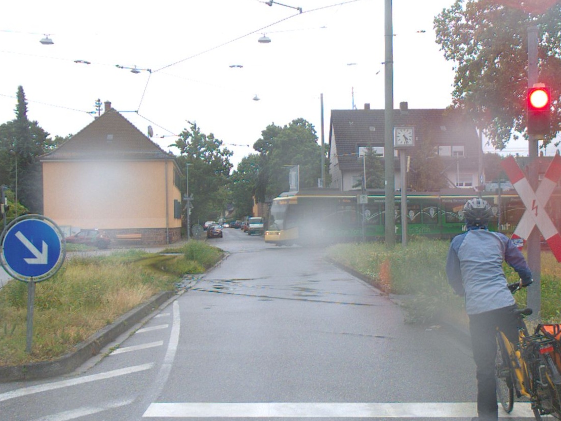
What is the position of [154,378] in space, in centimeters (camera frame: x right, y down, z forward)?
(-132, 167, 858)

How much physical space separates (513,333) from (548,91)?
33208mm

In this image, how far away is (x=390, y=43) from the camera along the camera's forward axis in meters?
26.3

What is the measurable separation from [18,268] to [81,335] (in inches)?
44.8

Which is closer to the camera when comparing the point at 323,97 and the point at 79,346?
the point at 79,346

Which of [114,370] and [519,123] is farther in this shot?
[519,123]

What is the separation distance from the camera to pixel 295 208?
4878 cm

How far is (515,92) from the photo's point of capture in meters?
35.3

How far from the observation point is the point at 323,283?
19.6 metres

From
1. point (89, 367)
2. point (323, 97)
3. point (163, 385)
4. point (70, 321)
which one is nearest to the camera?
point (163, 385)

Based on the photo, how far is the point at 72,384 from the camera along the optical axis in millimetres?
8090

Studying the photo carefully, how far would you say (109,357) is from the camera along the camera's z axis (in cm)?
885

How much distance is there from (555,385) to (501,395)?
67cm

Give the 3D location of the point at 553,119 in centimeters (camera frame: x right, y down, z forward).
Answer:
(1256, -398, 3723)

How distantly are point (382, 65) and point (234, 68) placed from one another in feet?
16.5

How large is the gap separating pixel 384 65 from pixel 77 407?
64.8 ft

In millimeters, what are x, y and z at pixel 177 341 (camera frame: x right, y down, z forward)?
(-1304, 1586, 10433)

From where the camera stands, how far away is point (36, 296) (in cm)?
1290

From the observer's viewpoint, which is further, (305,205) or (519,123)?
(305,205)

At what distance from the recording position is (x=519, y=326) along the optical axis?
5955 mm

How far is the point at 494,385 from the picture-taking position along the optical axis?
19.5 ft

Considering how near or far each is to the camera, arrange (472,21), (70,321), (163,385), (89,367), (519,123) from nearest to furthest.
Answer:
1. (163,385)
2. (89,367)
3. (472,21)
4. (70,321)
5. (519,123)

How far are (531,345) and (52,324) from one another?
22.6 ft
